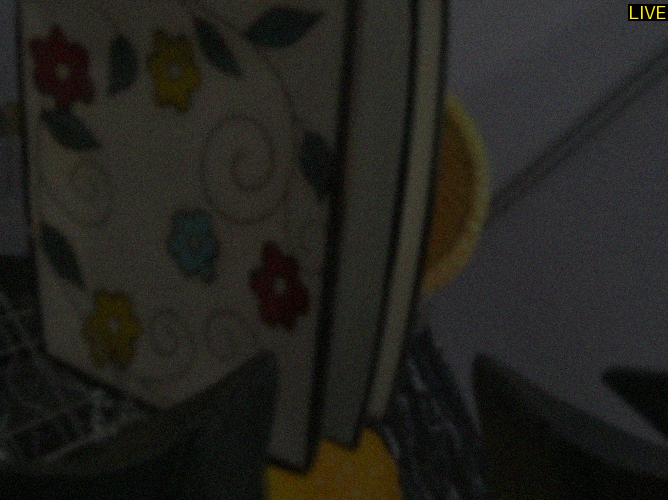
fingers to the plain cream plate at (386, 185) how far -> 9.0 cm
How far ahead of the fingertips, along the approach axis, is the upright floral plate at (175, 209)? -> 10.5 cm
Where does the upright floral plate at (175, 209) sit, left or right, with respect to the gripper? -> Left
